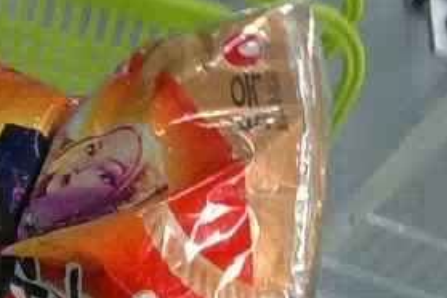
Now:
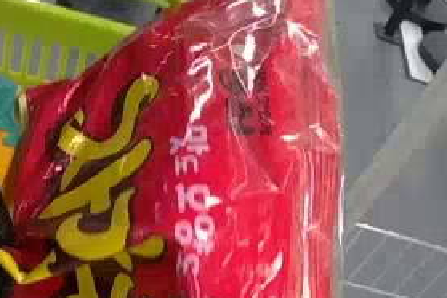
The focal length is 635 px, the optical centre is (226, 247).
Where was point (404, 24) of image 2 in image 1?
out of view
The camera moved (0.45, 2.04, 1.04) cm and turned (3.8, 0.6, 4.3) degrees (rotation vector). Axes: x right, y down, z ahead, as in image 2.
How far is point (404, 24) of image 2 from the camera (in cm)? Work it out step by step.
Same point in image 1: out of view, so can't triangulate
Depth by eye ≈ 262.3 cm
